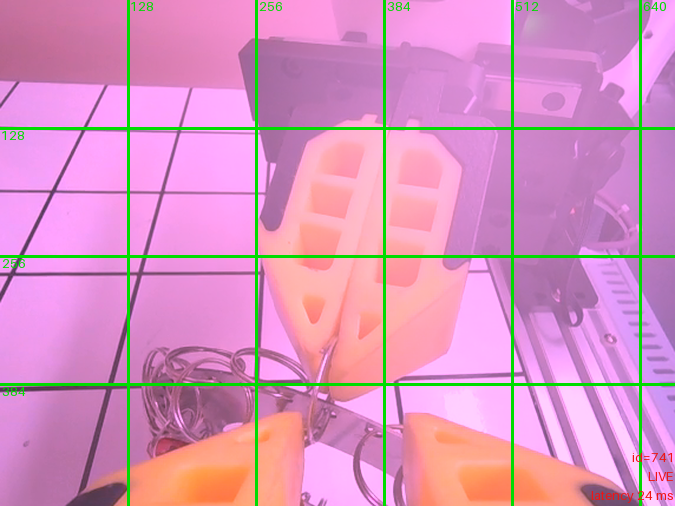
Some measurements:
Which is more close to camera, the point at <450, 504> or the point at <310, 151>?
the point at <450, 504>
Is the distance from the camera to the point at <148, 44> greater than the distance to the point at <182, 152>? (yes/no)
yes
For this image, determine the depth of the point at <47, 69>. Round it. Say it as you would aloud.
sixty centimetres
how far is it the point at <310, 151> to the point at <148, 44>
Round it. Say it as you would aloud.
sixty centimetres
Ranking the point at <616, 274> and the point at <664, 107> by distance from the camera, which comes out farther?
the point at <664, 107>
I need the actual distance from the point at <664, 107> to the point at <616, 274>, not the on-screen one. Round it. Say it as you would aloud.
thirty-six centimetres
